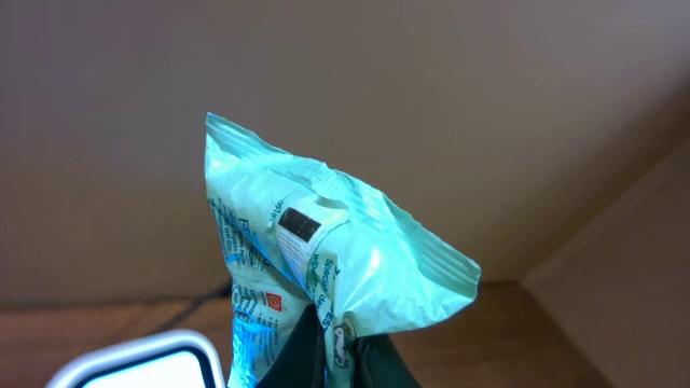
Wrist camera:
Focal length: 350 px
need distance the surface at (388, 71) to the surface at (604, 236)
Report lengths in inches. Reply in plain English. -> Between the surface at (388, 71) and the surface at (604, 236), the distance is 27.6in.
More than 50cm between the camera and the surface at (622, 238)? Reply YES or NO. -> YES
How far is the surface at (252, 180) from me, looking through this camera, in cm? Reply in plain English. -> From the lens, the surface at (252, 180) is about 9.9cm away.
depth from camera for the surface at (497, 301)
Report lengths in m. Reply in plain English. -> The surface at (497, 301) lies at roughly 0.681m from the camera.
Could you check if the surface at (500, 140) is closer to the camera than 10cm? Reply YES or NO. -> NO
